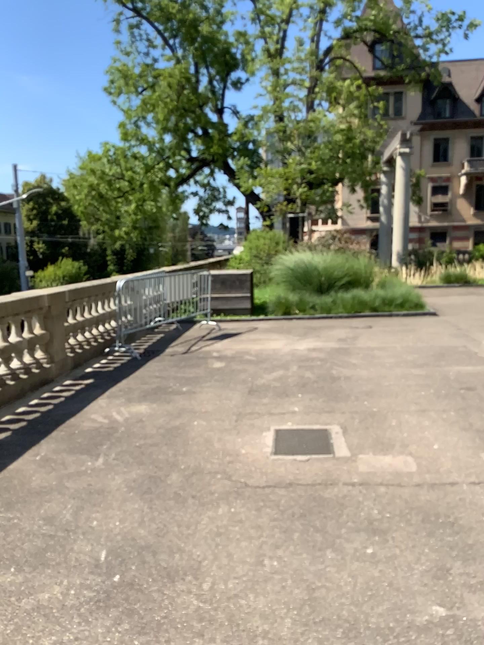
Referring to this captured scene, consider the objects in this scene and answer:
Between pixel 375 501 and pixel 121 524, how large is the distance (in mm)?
1433

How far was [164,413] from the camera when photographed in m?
4.81

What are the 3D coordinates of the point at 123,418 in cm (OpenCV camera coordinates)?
(-105, 92, 474)

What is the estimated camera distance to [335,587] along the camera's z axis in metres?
2.29

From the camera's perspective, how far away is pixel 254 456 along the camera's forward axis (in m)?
3.74

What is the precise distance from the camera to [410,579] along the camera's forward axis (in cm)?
231

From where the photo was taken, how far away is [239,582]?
236 centimetres

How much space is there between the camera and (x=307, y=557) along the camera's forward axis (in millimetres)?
2521

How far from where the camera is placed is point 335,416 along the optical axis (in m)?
4.42

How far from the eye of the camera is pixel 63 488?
3.40 metres

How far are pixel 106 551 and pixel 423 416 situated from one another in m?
2.69

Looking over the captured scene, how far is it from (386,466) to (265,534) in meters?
1.07

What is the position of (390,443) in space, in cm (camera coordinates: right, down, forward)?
(107, 91, 376)

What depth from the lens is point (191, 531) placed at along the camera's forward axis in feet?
9.20

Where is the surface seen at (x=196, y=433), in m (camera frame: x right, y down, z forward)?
(-0.36, 0.95, 4.25)

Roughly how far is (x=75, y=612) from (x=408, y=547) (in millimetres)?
1544
